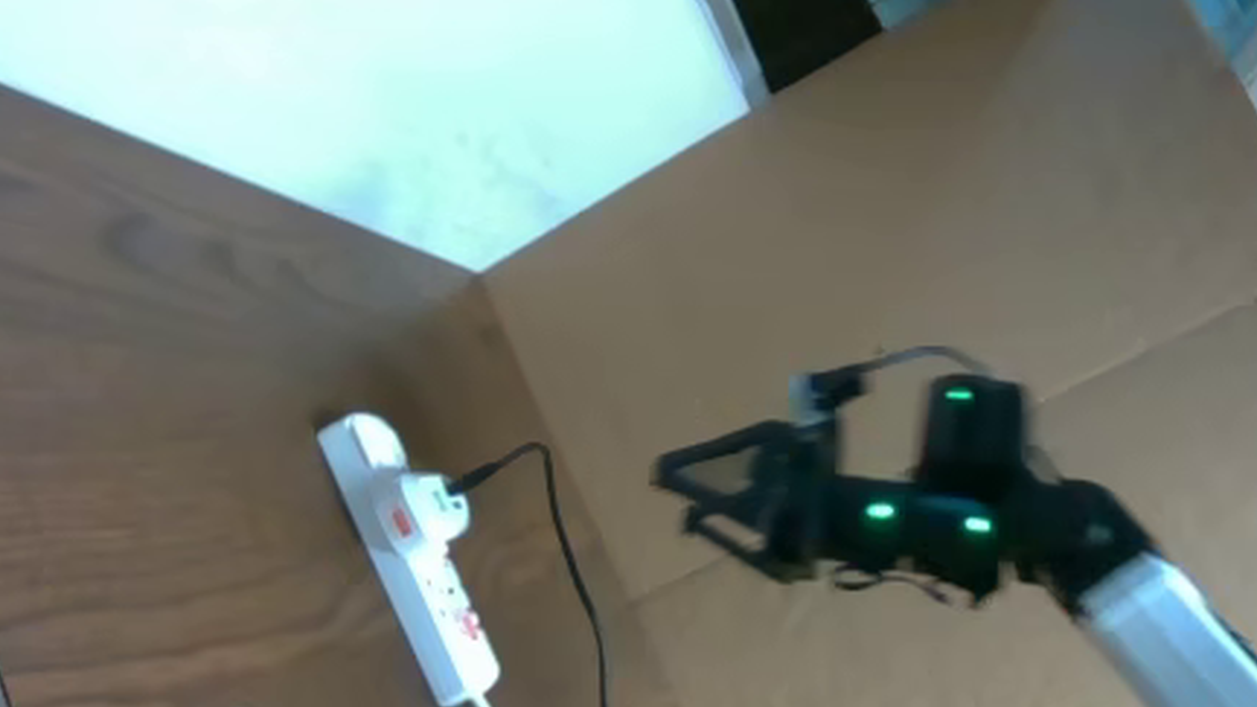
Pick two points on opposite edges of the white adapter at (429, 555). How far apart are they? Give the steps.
Physical span ≈ 20.5 cm
Edges: (363, 415), (491, 686)
Apparent span = √((491 − 363)² + (686 − 415)²) = 300 px
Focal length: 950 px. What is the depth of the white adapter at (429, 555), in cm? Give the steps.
Distance = focal length × physical span / apparent span = 950 × 20.5 / 300 = 64.9 cm
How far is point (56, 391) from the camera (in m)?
0.454
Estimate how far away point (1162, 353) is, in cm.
89.9
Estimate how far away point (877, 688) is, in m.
0.982
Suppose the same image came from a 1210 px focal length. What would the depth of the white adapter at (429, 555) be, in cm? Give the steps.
Distance = focal length × physical span / apparent span = 1210 × 20.5 / 300 = 82.7 cm
